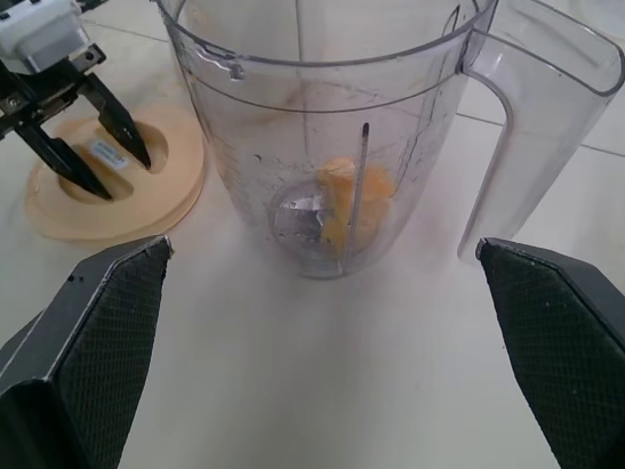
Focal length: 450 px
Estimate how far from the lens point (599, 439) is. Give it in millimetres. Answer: 65 millimetres.
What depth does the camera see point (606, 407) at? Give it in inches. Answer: 2.5 inches.
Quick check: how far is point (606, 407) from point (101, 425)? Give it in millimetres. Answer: 71 millimetres.
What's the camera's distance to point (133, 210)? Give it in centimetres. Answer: 29.8 centimetres.
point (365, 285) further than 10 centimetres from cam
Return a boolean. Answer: True
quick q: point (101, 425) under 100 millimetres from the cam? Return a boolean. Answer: True
